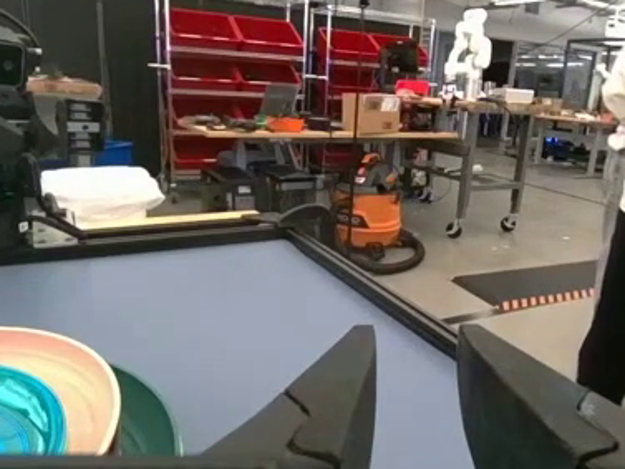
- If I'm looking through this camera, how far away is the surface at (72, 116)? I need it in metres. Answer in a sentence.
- The camera is separated from the surface at (72, 116) by 0.579 metres.
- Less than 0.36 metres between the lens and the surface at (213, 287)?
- Nope
